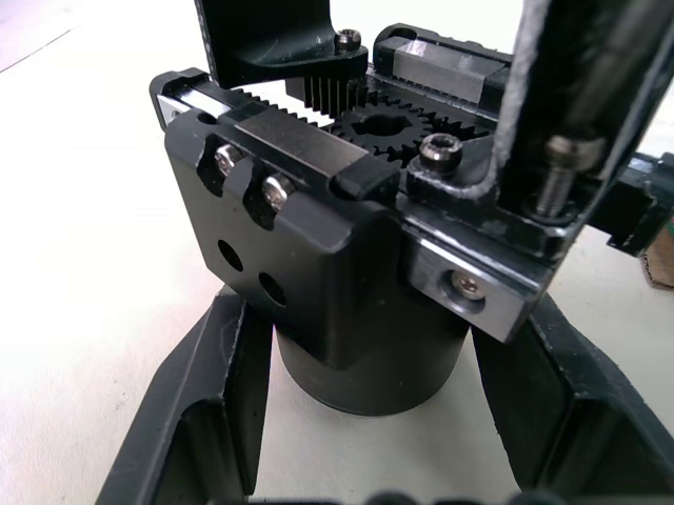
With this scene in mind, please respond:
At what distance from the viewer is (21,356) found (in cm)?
10.4

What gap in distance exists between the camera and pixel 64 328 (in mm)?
109

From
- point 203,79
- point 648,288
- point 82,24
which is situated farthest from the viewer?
point 82,24

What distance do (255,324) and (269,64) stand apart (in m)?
0.044

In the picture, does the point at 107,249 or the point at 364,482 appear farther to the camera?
the point at 107,249

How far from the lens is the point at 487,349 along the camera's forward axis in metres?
0.079

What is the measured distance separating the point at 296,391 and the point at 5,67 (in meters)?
0.270

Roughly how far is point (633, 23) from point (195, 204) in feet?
0.188

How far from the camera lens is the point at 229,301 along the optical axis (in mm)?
72

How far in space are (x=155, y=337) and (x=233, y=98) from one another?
0.069 metres

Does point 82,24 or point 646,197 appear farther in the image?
point 82,24

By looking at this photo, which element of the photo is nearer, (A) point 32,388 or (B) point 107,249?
(A) point 32,388

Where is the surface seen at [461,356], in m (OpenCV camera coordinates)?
(0.032, 0.026, 0.102)

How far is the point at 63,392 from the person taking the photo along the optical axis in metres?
0.097

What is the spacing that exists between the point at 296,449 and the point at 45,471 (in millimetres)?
52

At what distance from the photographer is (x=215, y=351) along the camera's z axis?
0.062 m

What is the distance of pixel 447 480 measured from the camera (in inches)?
3.31

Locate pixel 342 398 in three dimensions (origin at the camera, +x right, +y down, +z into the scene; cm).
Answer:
(0.1, 3.0, 8.4)

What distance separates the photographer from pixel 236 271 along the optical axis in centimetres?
6.6

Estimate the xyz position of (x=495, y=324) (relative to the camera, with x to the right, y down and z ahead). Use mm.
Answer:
(21, 9, 53)

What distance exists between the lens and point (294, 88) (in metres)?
0.082

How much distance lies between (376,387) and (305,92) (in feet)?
0.193

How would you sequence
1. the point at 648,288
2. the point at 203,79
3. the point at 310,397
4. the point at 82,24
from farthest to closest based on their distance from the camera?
the point at 82,24 > the point at 648,288 > the point at 310,397 > the point at 203,79
